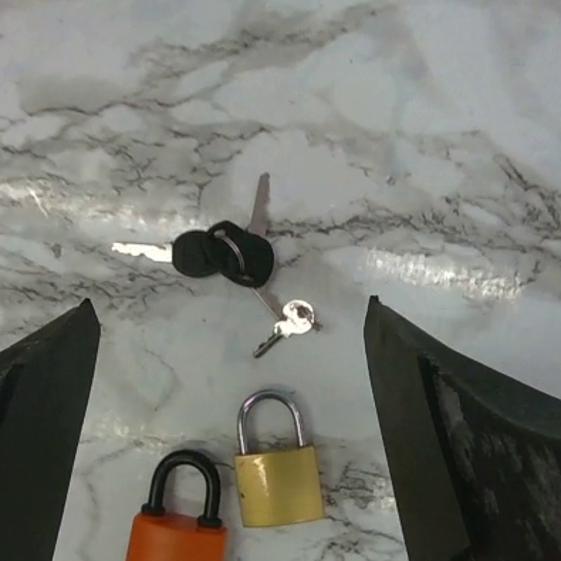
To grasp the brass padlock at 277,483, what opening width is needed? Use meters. I'd put it at 0.036 m.
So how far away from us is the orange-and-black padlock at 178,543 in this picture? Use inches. 9.4 in from the camera.
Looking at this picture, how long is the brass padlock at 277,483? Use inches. Roughly 2.3 in.
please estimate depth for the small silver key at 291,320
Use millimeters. That's 258 mm.
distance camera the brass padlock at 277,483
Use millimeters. Maybe 242 mm.
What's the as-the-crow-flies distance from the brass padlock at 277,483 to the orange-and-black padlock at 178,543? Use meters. About 0.049 m apart.
